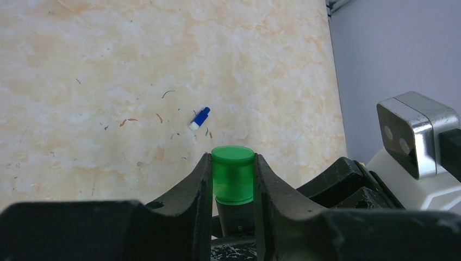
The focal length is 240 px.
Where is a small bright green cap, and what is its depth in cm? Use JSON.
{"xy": [232, 157], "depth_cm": 13.7}
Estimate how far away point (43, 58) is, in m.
0.26
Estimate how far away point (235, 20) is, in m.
0.42
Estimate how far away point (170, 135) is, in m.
0.32
